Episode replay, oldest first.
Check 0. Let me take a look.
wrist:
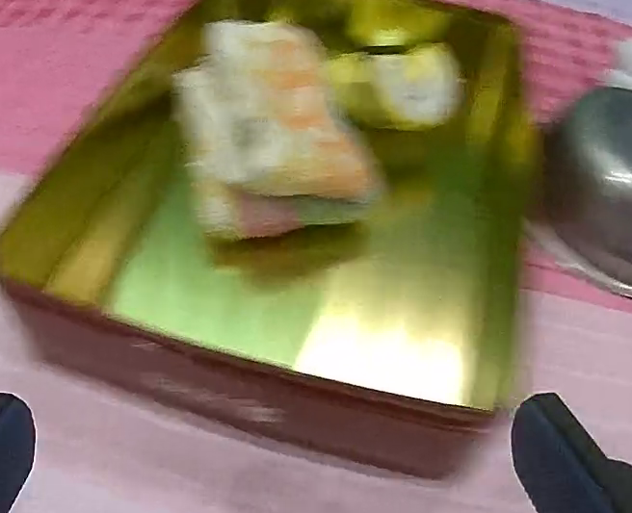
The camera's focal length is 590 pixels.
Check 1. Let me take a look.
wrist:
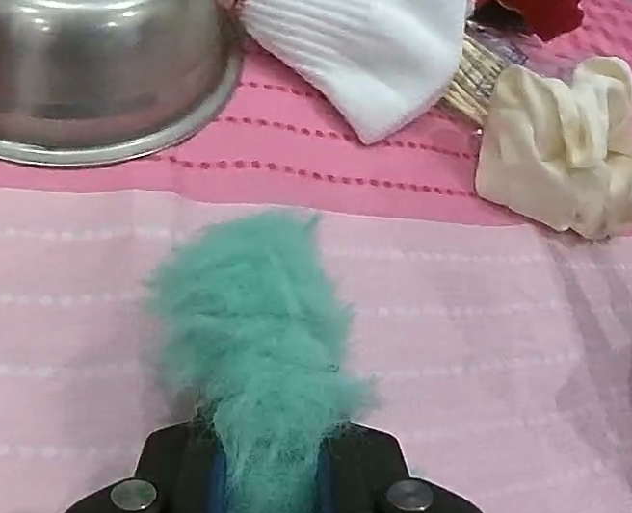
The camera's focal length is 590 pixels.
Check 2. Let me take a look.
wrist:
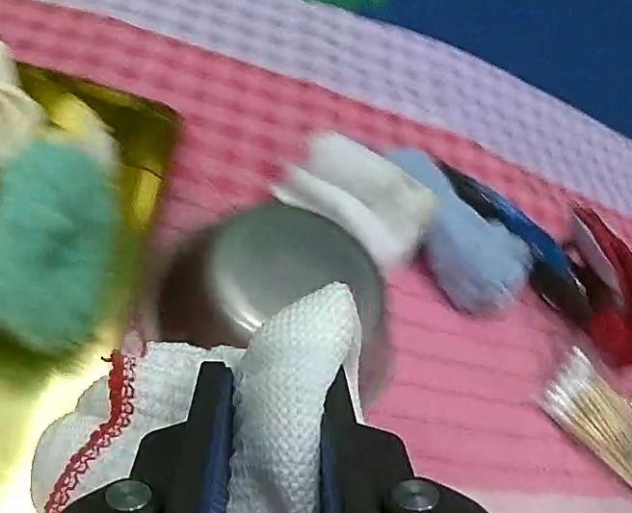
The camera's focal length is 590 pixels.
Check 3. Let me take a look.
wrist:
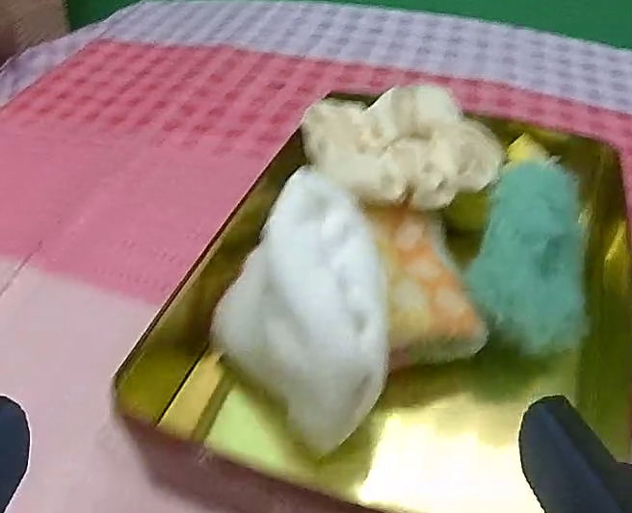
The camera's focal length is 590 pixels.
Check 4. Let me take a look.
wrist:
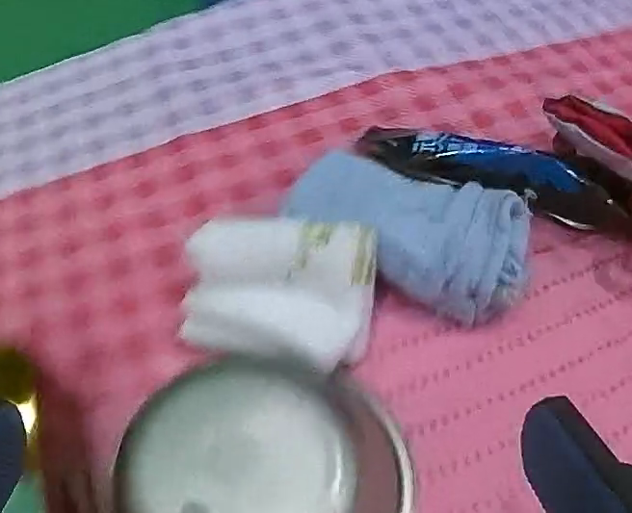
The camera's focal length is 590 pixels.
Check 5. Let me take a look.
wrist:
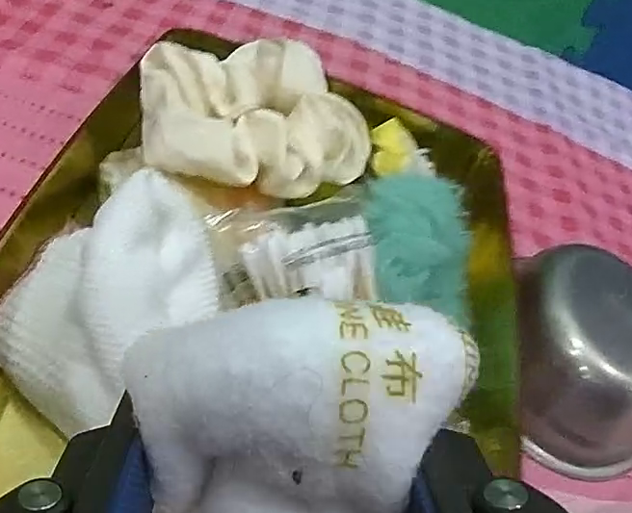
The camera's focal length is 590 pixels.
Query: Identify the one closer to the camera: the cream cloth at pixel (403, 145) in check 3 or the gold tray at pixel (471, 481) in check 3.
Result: It looks like the gold tray is nearer.
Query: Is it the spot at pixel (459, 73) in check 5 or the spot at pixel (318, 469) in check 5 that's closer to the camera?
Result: Going with the spot at pixel (318, 469) in check 5.
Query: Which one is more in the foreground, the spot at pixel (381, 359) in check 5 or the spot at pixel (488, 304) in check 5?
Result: The spot at pixel (381, 359) in check 5 sits closer.
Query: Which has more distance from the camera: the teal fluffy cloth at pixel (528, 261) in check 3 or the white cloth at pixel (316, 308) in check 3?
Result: That would be the teal fluffy cloth.
